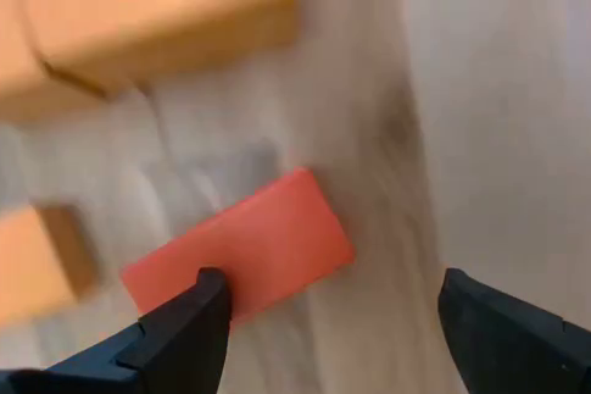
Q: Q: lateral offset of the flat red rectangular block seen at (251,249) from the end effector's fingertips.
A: 0.021 metres left, approximately.
